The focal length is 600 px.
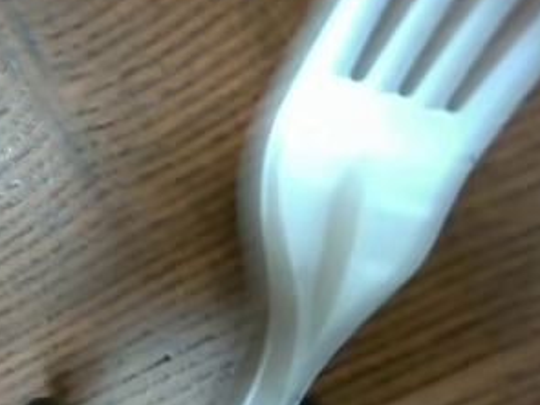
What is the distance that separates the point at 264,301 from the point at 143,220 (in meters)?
0.02

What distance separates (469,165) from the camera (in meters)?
0.09

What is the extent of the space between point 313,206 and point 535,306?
37 mm

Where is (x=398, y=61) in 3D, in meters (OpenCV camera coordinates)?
(0.016, -0.018, 0.079)

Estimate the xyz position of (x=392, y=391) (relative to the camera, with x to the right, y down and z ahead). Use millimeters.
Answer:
(19, 30, 97)

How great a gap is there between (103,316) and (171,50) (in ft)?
0.14

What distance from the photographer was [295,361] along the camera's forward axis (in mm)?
92

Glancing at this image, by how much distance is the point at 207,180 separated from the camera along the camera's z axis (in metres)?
0.08

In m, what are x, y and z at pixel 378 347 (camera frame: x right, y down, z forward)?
(0.016, 0.022, 0.095)

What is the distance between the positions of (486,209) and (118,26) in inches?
2.22

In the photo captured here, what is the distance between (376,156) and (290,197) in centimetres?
1.3

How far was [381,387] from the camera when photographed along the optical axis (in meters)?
0.10

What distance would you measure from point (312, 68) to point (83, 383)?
62 mm

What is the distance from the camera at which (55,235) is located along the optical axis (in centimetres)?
8.6

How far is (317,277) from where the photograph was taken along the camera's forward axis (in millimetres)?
88

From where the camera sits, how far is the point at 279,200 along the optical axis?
8.4 centimetres

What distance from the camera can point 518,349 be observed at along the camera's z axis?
3.78 inches

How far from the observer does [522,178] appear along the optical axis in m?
0.09
